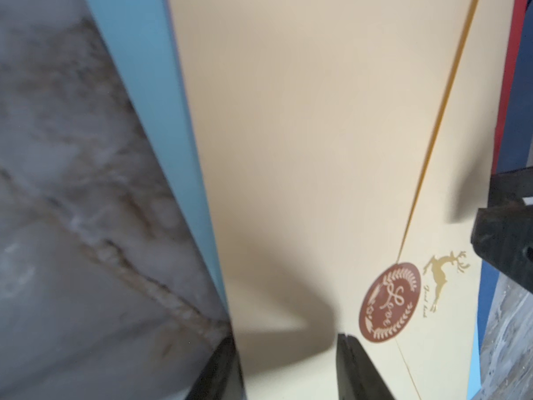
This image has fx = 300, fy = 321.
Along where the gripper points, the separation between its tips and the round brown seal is 12mm.
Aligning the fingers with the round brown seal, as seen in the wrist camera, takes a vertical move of 7mm up.
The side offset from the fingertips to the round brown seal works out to 35mm to the right.
